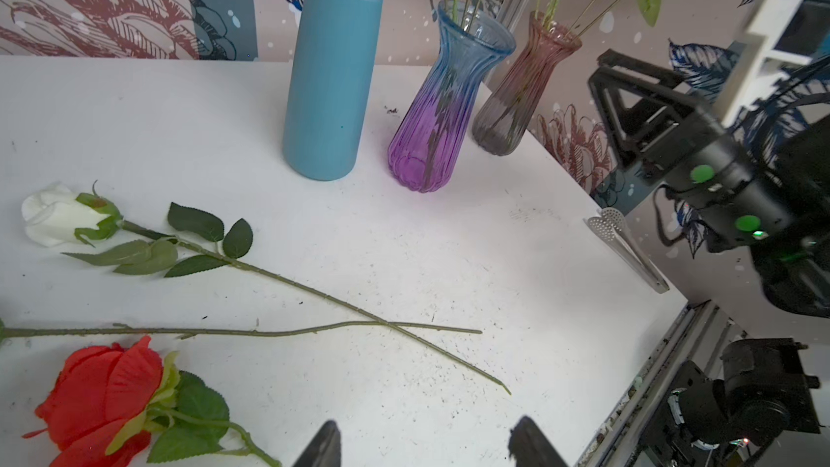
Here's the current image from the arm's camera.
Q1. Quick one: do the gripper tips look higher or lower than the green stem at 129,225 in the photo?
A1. The gripper tips are lower in the photo.

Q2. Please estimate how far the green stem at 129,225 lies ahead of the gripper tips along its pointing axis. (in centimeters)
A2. Close to 24.4 centimeters.

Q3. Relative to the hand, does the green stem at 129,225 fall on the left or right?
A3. left

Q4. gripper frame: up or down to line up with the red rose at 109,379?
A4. To aim directly at the red rose at 109,379, the end effector must shift, in its own frame, down.

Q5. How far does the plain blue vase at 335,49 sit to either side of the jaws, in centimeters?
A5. Maybe 8.8 centimeters to the left.

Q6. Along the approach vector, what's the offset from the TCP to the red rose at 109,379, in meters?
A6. Estimated 0.101 meters.

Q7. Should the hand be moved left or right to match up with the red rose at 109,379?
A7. Left!

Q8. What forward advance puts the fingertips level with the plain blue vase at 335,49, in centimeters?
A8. Roughly 32.5 centimeters.

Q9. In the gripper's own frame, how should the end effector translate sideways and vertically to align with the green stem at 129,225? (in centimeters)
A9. Move 29.2 centimeters to the left and 4.4 centimeters down.

